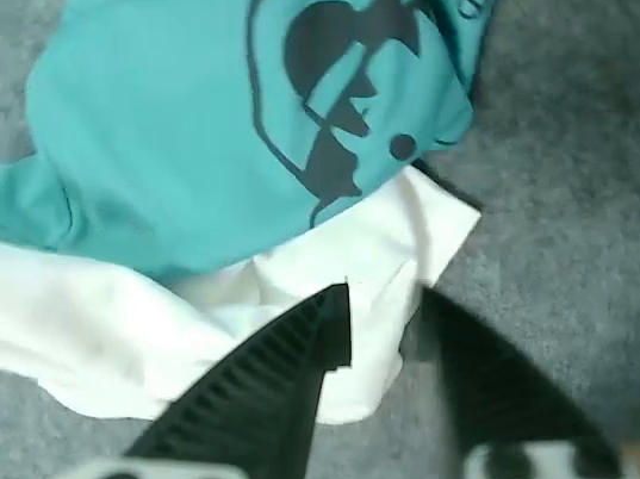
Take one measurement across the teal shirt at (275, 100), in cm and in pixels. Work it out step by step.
Real span: about 17.2 cm
Endpoints: (28, 100), (468, 100)
Span in pixels = 468 - 28 = 440 px
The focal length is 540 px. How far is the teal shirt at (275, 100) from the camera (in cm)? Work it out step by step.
Distance = focal length * real span / span in pixels = 540 * 17.2 / 440 = 21.1 cm
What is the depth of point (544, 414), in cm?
8.9
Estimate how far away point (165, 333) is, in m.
0.194
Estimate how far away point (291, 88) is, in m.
0.194
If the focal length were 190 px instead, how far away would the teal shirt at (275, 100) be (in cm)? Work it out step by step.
Distance = focal length * real span / span in pixels = 190 * 17.2 / 440 = 7.4 cm
